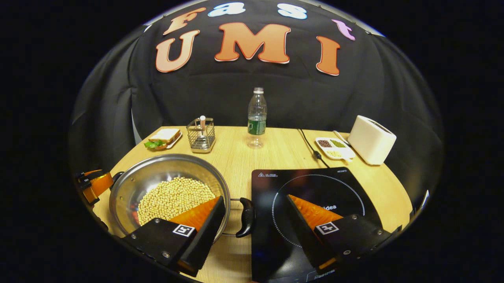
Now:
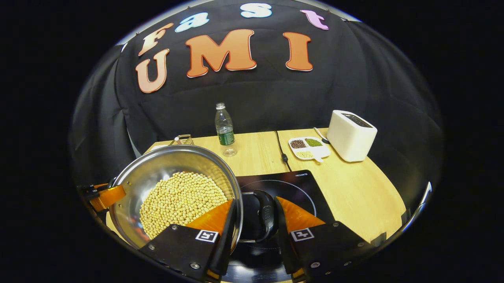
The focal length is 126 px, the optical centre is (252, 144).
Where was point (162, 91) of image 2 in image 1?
[181, 72]
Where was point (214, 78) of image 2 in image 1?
[242, 66]
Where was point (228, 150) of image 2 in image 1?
[254, 142]
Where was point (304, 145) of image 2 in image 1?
[330, 145]
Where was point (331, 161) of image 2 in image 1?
[355, 163]
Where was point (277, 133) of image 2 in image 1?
[302, 131]
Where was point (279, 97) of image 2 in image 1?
[305, 96]
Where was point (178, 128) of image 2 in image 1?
[190, 114]
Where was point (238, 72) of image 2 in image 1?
[269, 64]
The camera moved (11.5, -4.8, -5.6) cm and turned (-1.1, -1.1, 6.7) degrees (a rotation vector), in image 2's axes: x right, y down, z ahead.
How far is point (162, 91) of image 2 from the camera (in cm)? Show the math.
In image 1: (181, 72)
Lens distortion: too large to triangulate
Depth ≈ 55.4 cm
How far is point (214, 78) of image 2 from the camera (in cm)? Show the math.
In image 1: (242, 66)
Lens distortion: too large to triangulate
Depth ≈ 55.4 cm
